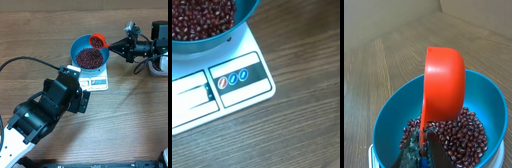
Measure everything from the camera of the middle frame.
Operator: From where this photo was taken, how far away is the point at [305, 156] (millimeters)? Number only.
Robot: 346
Operator: What's the depth to the point at [213, 108] (millimeters)? Number only.
Robot: 323
Operator: Given 170 millimeters, is the point at [325, 133] nearer the camera than that?
Robot: No
Operator: What's the camera depth reading for the point at [271, 110] (millimeters)? Number only.
Robot: 356
Operator: How far back from the lens is the point at [323, 112] (millimeters)? Number only.
Robot: 372
Operator: I need the actual distance from the point at [271, 110] to the point at [183, 11], not the on-screen one. [millimeters] Number only.
Robot: 166
